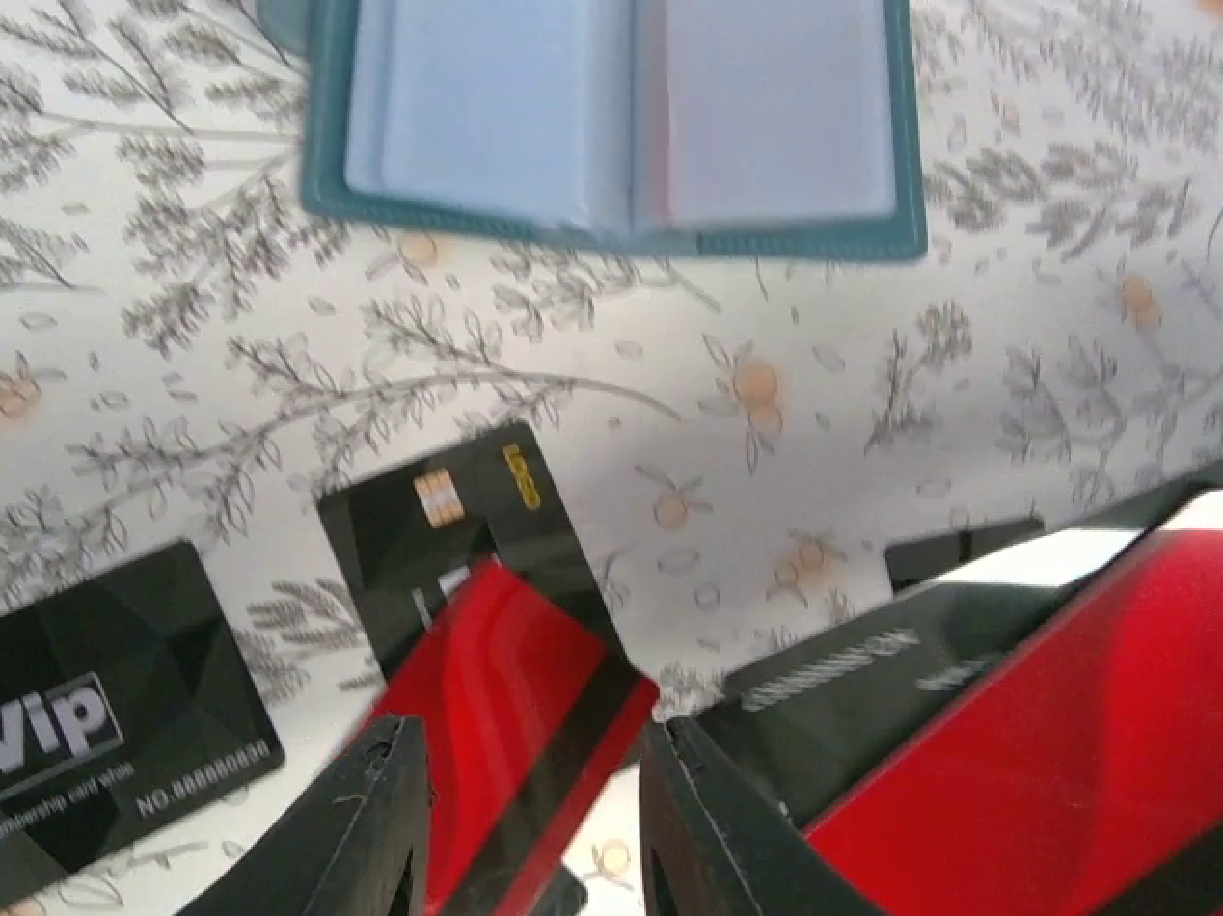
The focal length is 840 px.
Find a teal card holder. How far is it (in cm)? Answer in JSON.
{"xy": [884, 236], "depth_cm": 21.1}
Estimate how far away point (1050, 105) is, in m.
0.262
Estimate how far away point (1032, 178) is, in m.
0.255
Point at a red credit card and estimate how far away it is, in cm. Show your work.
Position in the image: (533, 704)
Endpoints: (385, 692), (580, 821)
Apparent size = √((580 - 385)² + (821 - 692)²) = 234 px
Physical size ≈ 5.3 cm
Distance = focal length × physical size / apparent size = 840 × 5.3 / 234 = 19.0 cm
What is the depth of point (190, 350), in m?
0.188
